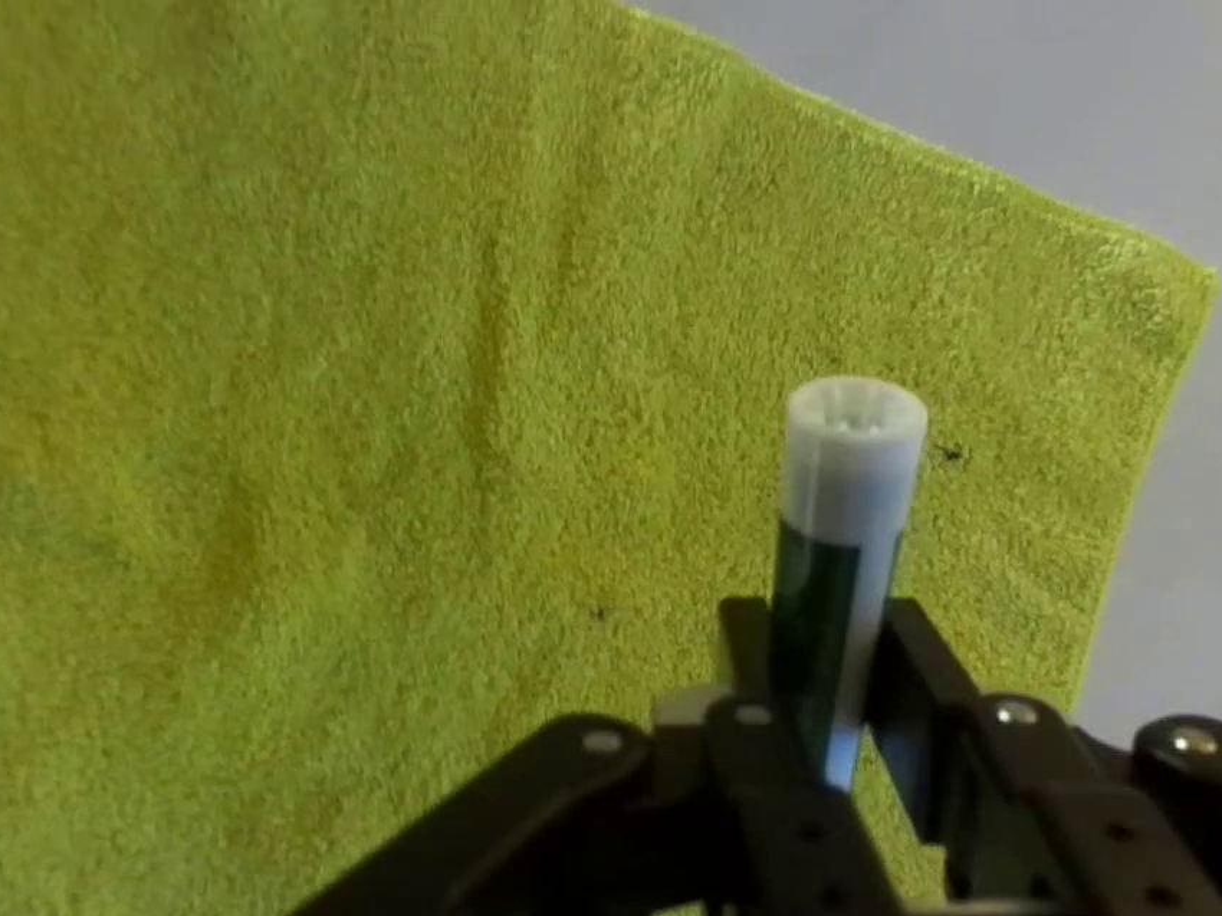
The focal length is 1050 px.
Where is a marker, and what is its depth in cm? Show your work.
Position in the image: (854, 469)
Opposite edges: (776, 568), (890, 591)
Span in pixels = √((890 − 776)² + (591 − 568)²) = 116 px
True span ≈ 1.7 cm
Distance from the camera = focal length × true span / span in pixels = 1050 × 1.7 / 116 = 15.4 cm
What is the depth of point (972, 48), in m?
0.301
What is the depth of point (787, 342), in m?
0.295
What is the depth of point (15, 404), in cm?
27.6
